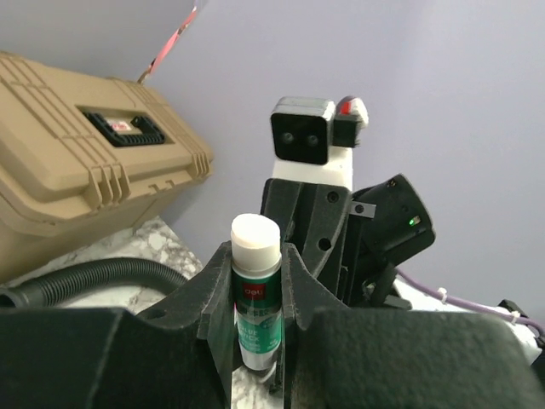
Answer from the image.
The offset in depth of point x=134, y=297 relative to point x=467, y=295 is -11.0 centimeters.
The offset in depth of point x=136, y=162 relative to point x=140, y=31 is -20.9 centimeters.
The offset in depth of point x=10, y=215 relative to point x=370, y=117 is -34.9 centimeters.
